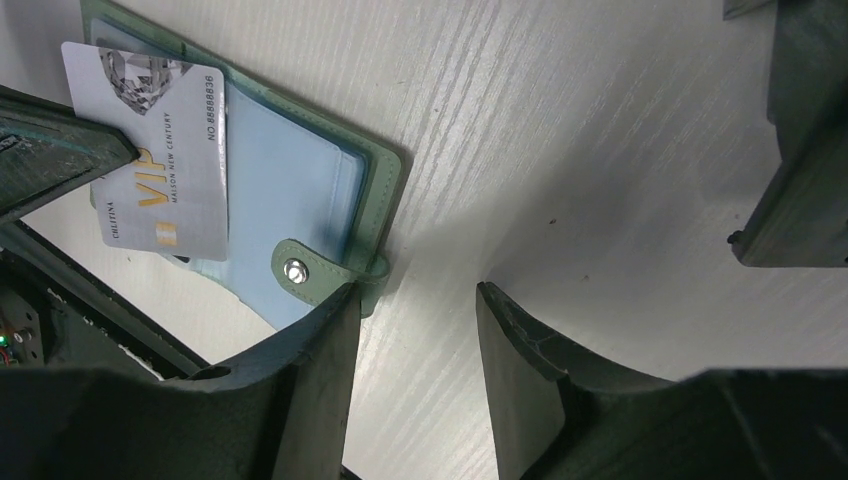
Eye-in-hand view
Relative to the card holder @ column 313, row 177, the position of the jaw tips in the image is lower.
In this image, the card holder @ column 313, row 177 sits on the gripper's left.
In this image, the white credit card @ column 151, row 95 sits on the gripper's left.
